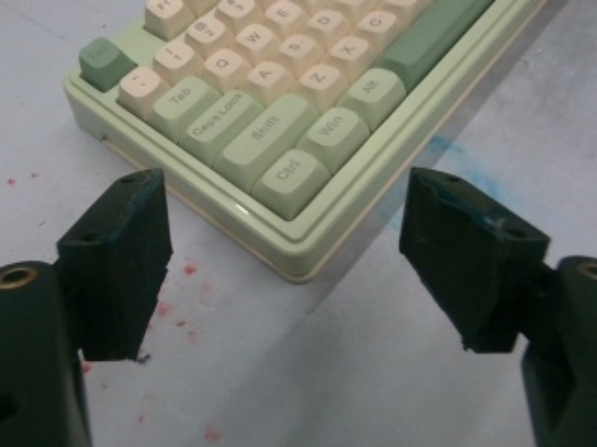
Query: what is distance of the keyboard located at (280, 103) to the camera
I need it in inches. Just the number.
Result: 5.9
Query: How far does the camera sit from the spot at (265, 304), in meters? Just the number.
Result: 0.142
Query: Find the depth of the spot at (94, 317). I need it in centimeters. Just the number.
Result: 7.5
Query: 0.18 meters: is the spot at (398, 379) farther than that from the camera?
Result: No.
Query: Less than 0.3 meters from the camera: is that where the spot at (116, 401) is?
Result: Yes.
